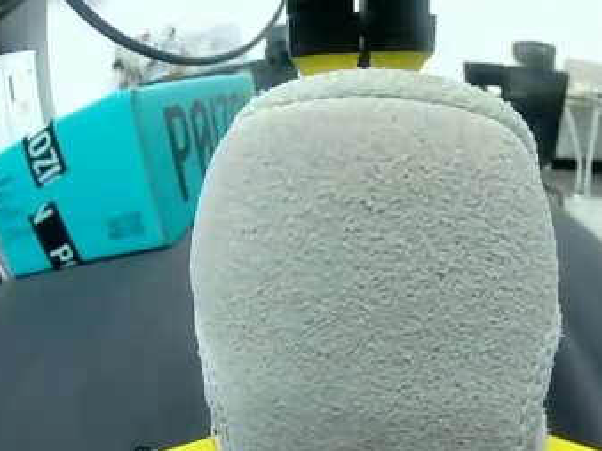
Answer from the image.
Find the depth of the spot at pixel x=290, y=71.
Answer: 8.4 ft
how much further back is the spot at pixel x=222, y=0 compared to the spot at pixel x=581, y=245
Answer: 8.4 ft
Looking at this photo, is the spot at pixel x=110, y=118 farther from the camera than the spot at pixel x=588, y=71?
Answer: No
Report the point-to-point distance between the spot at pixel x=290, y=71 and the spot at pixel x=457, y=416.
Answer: 9.0 ft
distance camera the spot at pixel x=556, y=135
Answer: 6.1 ft
